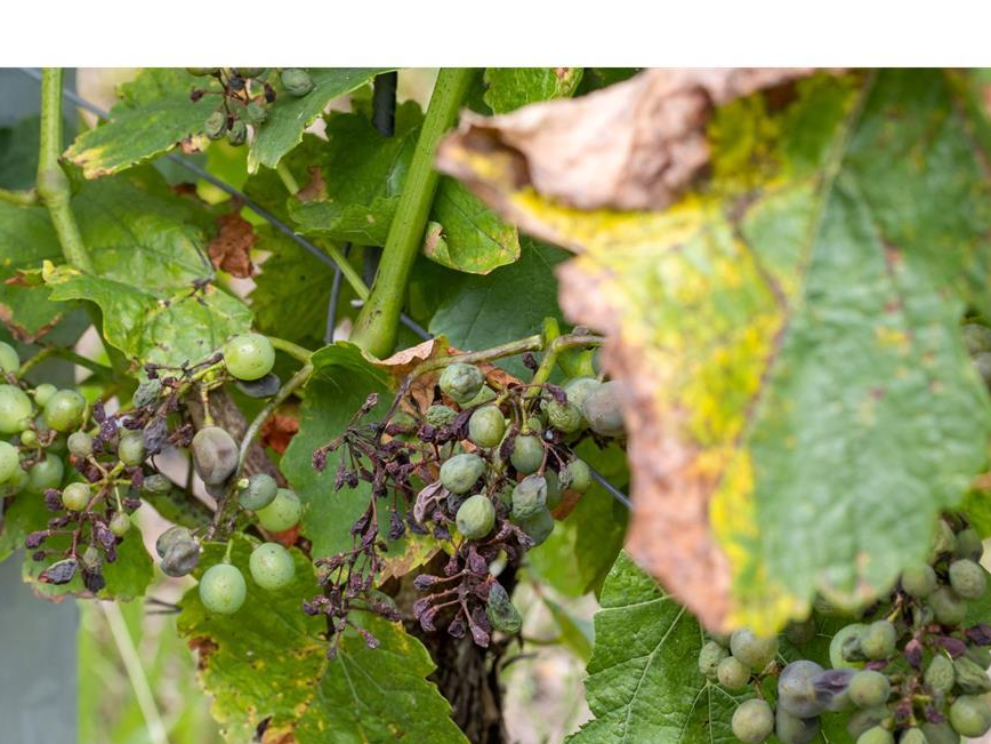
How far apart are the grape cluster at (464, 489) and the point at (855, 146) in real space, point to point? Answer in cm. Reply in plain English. 18.8 cm or so.
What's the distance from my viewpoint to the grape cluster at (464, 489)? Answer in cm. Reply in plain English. Approximately 63.8 cm.
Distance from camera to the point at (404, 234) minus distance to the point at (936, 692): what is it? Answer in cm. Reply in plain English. 12.5 cm more distance.
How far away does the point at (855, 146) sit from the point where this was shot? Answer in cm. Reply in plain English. Looks like 52.9 cm.
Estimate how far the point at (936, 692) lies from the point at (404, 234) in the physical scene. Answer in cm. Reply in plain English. About 27.1 cm.
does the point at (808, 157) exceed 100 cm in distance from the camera no
